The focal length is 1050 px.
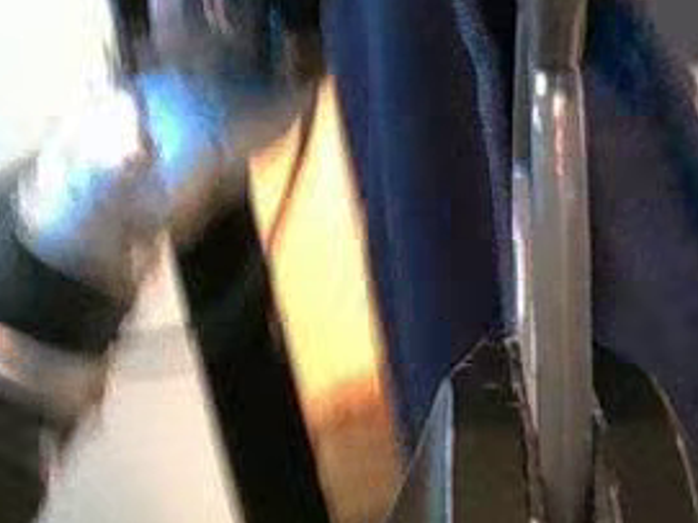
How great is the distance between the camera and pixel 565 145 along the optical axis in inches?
3.58

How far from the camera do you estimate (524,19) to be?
0.311ft

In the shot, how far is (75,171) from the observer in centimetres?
37.5

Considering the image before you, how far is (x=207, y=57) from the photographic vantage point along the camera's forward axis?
32.1cm

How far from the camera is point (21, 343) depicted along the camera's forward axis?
398 mm

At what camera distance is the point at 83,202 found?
1.237ft

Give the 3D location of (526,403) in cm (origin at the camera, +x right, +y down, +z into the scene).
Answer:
(1.5, 1.2, 8.5)

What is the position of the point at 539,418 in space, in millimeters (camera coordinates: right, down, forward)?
(15, 12, 82)

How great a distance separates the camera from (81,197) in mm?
376

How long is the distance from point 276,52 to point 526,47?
8.95 inches

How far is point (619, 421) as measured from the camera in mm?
83

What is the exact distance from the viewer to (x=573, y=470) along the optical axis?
8.0 centimetres

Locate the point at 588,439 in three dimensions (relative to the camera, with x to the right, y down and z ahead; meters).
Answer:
(0.019, 0.014, 0.081)
